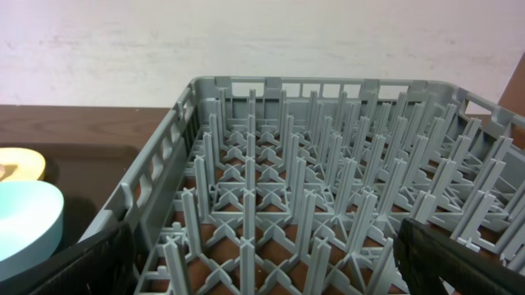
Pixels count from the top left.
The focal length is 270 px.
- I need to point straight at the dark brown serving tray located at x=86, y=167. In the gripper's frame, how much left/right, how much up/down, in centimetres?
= 26.7 to the left, 12.6 down
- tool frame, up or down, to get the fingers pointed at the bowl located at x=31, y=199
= down
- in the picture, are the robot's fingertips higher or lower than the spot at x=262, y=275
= higher
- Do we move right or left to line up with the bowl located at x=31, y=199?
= left
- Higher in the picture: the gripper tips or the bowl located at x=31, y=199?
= the bowl located at x=31, y=199
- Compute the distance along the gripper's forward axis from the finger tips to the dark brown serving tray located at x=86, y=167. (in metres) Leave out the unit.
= 0.280
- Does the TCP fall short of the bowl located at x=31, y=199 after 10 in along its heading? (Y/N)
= N
